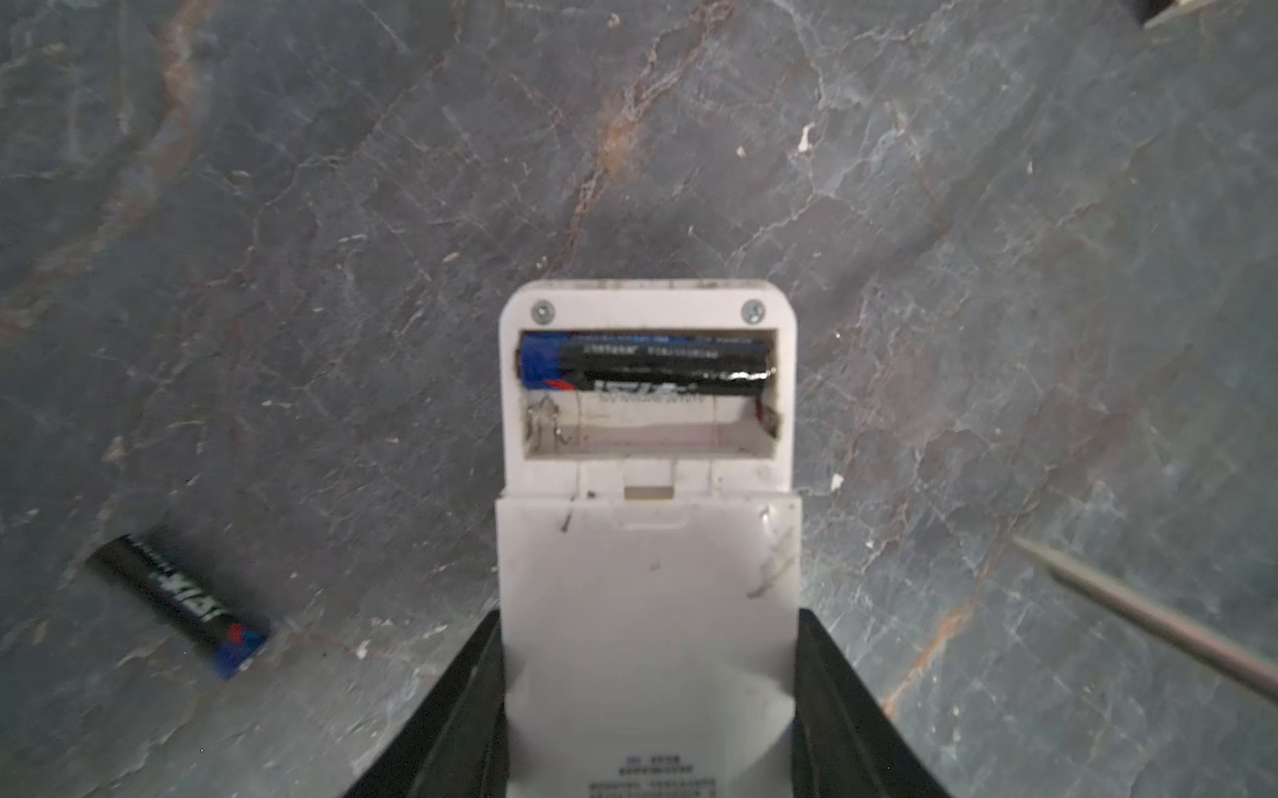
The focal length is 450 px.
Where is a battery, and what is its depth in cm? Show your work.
Position in the image: (566, 361)
Edge pixels: (518, 360), (773, 367)
Size in pixels = √((773 − 518)² + (367 − 360)²) = 255 px
Actual size ≈ 4.5 cm
Distance from the camera = focal length × actual size ÷ size in pixels = 450 × 4.5 ÷ 255 = 7.9 cm
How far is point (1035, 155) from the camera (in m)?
0.14
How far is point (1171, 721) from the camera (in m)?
0.15
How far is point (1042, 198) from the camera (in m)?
0.14
